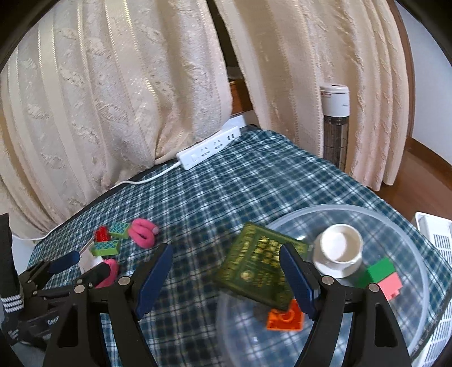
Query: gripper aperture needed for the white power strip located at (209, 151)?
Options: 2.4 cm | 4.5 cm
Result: 4.5 cm
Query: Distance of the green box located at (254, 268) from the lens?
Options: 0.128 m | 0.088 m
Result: 0.128 m
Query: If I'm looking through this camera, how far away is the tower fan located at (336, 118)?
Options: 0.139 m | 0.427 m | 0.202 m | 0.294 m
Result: 0.427 m
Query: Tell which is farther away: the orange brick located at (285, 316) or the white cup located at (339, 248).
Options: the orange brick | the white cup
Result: the white cup
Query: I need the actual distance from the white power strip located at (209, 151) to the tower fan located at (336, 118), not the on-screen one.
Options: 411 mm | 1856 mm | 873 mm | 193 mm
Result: 411 mm
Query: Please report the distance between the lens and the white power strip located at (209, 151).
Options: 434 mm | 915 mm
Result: 434 mm
